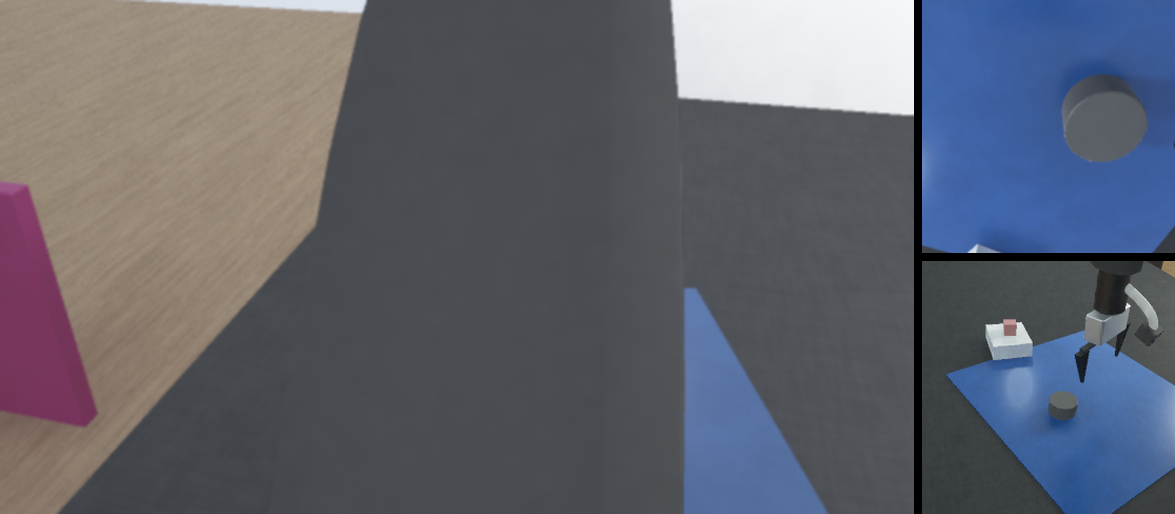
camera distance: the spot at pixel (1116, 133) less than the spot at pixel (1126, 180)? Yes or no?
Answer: yes
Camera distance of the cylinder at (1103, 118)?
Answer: 18.2 cm
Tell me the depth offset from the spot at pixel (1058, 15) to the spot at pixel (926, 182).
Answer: 7.7 cm
